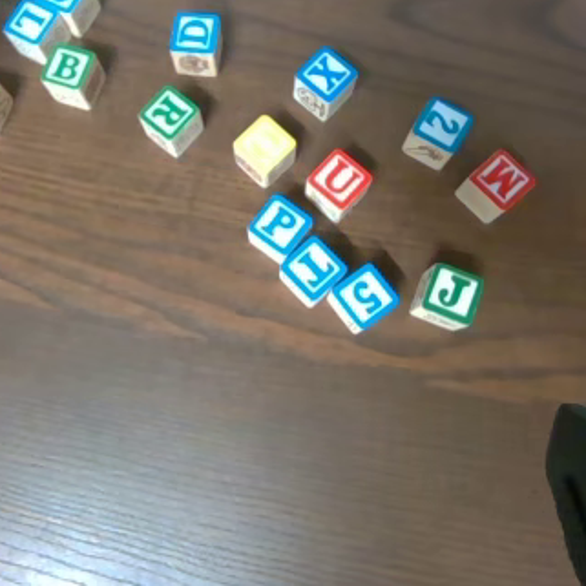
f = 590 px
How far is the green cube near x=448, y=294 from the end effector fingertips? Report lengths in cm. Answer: 28.4 cm.
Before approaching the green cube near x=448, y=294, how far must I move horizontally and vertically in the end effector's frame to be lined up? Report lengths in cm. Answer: Right by 12.7 cm, down by 9.5 cm.
